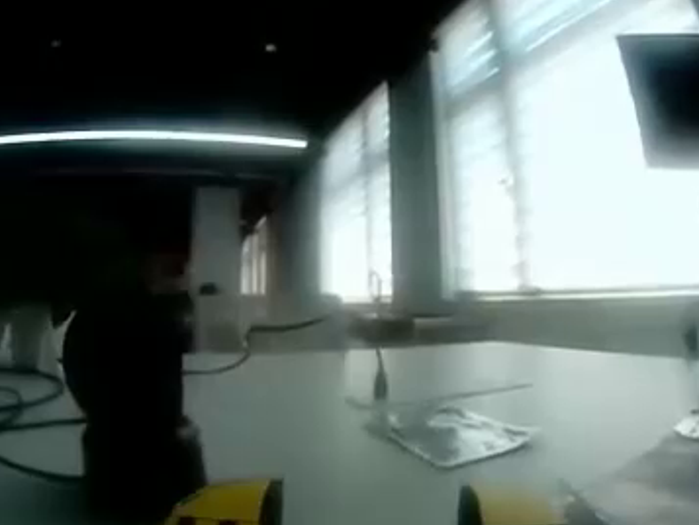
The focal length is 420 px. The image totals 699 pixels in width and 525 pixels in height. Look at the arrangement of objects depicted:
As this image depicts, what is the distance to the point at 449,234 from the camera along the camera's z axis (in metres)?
2.749

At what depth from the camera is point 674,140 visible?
829 millimetres

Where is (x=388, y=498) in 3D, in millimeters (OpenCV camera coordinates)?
(32, 192, 301)

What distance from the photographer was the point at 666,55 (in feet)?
2.673

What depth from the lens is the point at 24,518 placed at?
207 mm

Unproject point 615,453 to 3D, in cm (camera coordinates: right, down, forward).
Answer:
(26.6, 17.9, 31.7)

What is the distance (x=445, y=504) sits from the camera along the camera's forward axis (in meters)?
0.277

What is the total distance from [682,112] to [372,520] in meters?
1.208

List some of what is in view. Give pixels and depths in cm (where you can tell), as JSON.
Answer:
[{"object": "dark packet", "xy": [453, 433]}, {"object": "scanner", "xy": [134, 390], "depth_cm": 22.8}, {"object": "table", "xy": [365, 480]}]

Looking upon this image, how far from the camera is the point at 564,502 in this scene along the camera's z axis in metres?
0.240

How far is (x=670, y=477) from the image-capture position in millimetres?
228

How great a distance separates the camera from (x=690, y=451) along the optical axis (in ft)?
0.875
